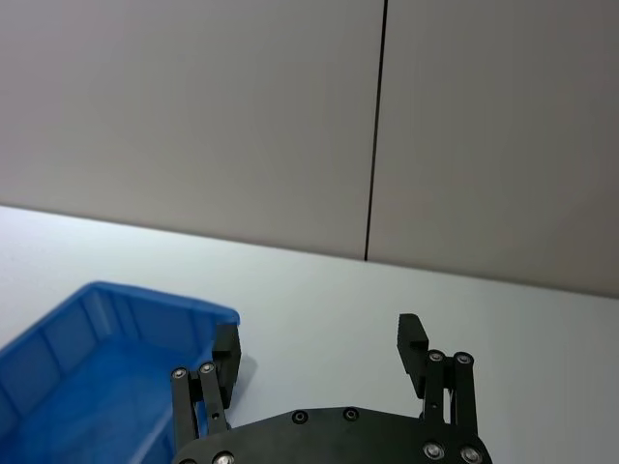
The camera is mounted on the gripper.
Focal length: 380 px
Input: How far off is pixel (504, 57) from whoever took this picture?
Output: Somewhere near 389 millimeters.
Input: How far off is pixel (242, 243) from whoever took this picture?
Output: Somewhere near 607 millimeters.
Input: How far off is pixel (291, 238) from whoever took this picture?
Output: Somewhere near 581 millimeters.
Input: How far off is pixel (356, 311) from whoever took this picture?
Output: Somewhere near 463 millimeters.
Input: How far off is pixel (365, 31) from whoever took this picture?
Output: Somewhere near 420 millimeters.
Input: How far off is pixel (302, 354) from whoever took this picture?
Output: Somewhere near 408 millimeters.
